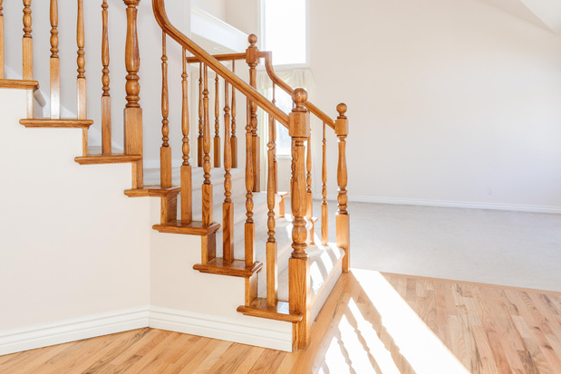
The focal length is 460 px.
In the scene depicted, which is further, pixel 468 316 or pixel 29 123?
pixel 468 316

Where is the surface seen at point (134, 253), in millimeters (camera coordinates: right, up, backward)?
(-766, -342, -2375)

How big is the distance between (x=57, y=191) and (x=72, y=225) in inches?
7.3

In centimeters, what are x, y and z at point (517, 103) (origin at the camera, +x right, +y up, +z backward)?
(327, 117, -649)

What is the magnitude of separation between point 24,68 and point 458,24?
6.14m

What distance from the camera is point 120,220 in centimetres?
232

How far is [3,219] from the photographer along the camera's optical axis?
2049 millimetres

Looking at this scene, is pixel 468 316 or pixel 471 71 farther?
pixel 471 71

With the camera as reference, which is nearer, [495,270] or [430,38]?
[495,270]

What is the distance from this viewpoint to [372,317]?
2679mm

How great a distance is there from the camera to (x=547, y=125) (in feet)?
21.1

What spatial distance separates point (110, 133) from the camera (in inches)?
89.2

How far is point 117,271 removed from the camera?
2346 millimetres

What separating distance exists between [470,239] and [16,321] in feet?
13.7

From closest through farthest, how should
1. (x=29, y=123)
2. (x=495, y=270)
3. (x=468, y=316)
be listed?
(x=29, y=123) < (x=468, y=316) < (x=495, y=270)

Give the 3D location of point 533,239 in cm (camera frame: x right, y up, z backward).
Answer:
(255, -52, -490)

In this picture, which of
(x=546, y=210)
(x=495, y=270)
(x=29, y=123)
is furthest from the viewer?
(x=546, y=210)

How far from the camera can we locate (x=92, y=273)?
90.0 inches

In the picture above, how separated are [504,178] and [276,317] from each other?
550 cm

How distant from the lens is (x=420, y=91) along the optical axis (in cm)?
686

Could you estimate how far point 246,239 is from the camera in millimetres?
2289

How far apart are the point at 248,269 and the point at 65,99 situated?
82.9 inches

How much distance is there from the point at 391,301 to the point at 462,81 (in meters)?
4.74
